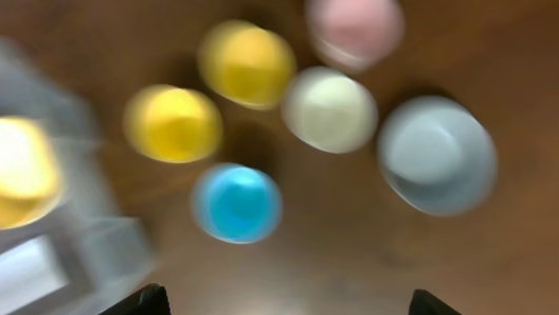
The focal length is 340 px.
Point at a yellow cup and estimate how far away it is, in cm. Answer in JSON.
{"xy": [246, 56], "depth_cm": 35.5}
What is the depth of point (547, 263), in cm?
42.8
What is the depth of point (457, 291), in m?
0.430
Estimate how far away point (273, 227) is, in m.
0.430
